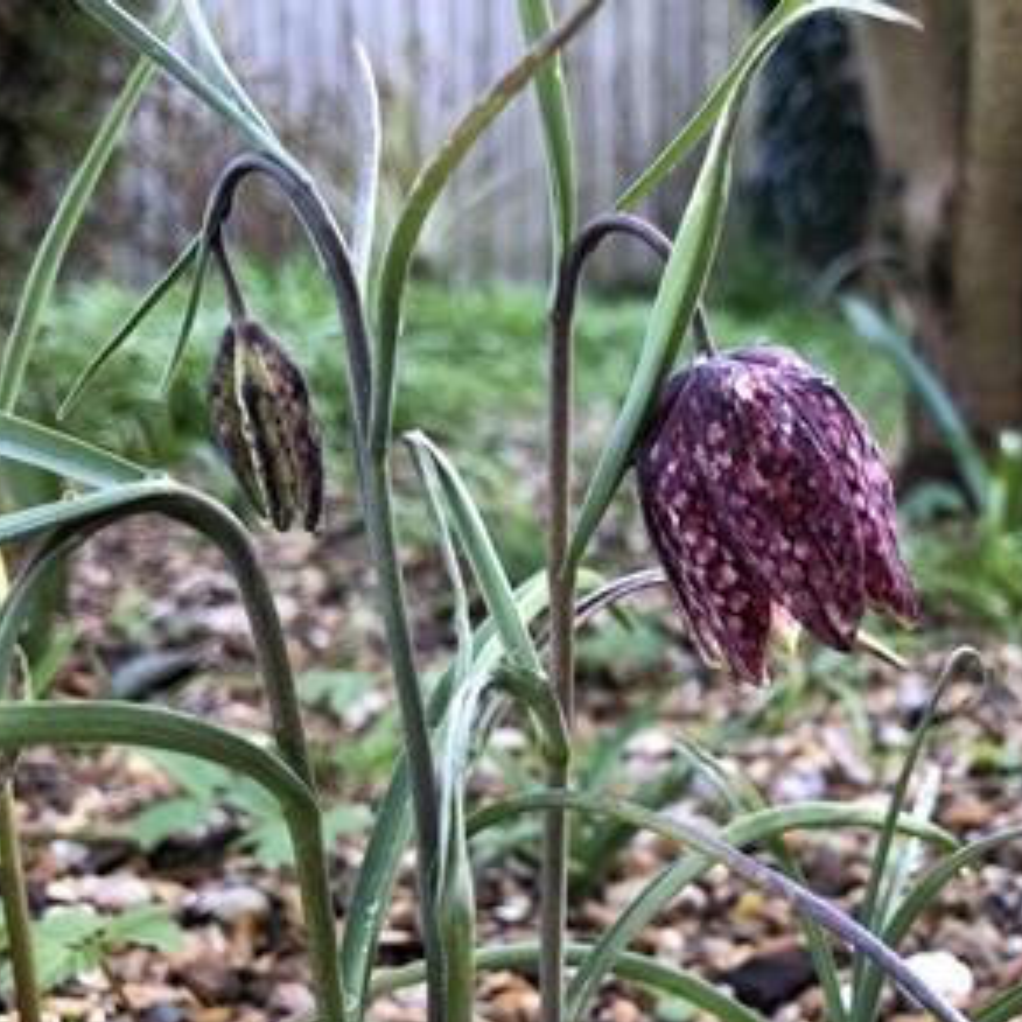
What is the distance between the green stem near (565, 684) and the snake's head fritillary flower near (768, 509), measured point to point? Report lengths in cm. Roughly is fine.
4 centimetres
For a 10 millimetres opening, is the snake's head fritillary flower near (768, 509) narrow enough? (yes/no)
No
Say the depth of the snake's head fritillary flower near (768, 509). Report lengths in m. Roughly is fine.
0.36 metres
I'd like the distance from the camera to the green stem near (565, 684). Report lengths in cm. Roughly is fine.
38 centimetres
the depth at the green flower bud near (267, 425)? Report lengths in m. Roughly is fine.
0.37 metres
